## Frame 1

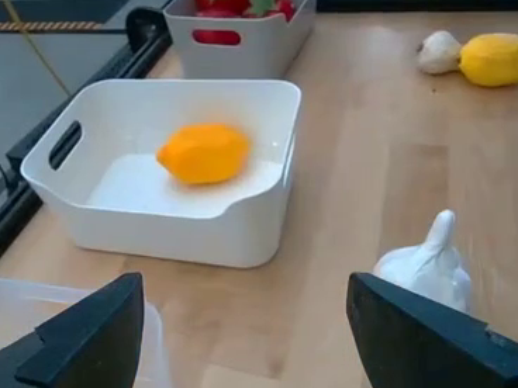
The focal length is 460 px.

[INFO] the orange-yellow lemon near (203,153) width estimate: 2.0 in
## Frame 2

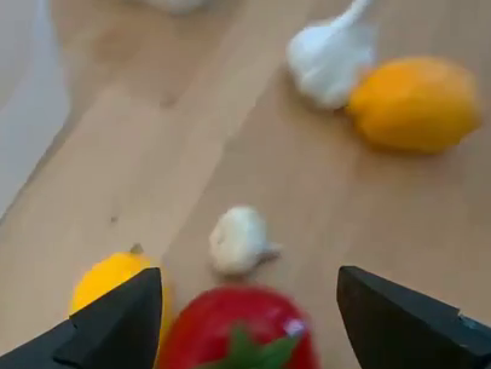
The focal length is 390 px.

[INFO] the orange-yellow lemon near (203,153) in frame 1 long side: 3.2 in
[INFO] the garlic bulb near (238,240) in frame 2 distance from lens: 7.9 in
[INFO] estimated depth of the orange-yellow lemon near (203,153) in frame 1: 14.9 in
